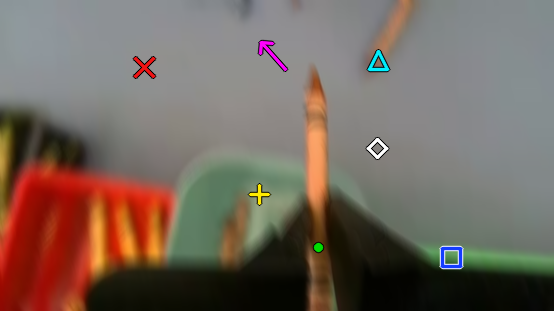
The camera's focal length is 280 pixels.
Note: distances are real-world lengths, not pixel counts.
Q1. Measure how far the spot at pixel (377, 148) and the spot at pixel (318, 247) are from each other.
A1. 5.3in.

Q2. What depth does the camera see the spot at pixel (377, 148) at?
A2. 8.1in.

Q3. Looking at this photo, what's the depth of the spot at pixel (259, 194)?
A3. 8.2in.

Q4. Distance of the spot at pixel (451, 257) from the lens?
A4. 5.6in.

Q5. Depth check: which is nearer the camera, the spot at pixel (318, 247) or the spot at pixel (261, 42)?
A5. The spot at pixel (318, 247).

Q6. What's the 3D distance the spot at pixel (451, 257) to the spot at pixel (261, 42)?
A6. 7.8in.

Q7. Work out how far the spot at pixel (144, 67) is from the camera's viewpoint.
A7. 9.5in.

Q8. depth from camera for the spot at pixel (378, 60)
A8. 8.3in.

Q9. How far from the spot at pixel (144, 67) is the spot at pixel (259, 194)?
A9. 5.9in.

